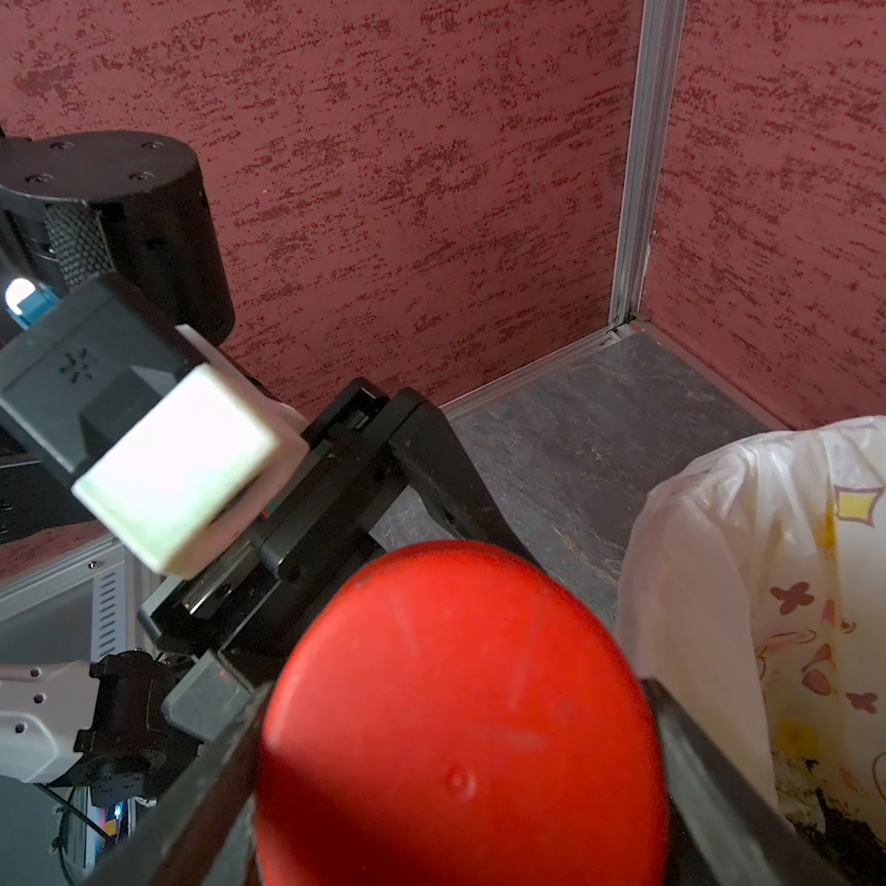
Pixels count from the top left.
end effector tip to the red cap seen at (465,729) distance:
0.9 in.
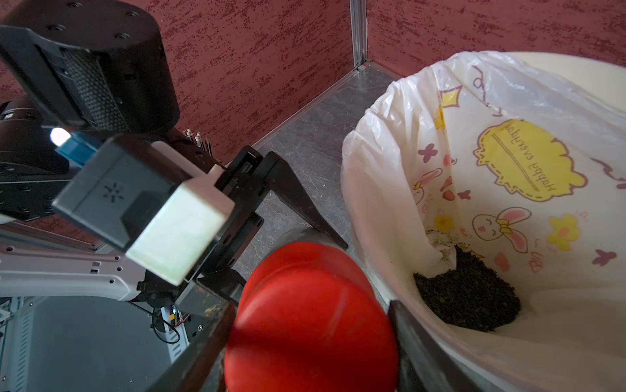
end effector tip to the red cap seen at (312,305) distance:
1.0 in.
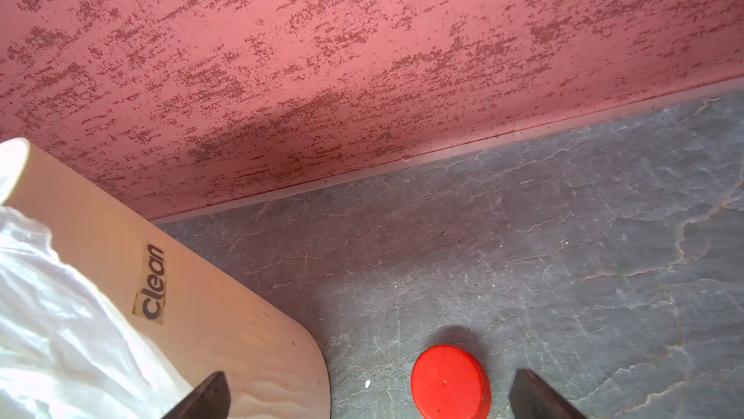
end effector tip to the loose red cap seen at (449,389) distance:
7.8 in.
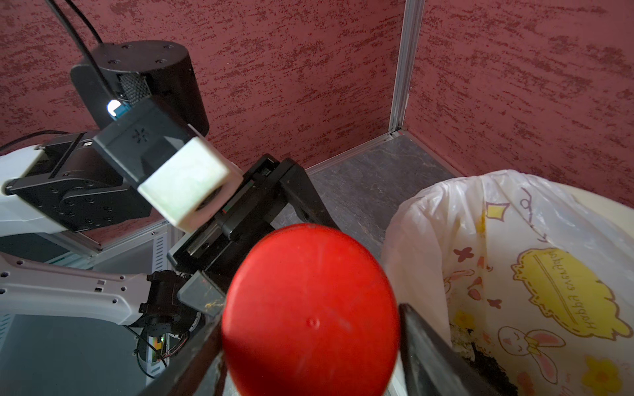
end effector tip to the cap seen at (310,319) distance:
0.9 in.
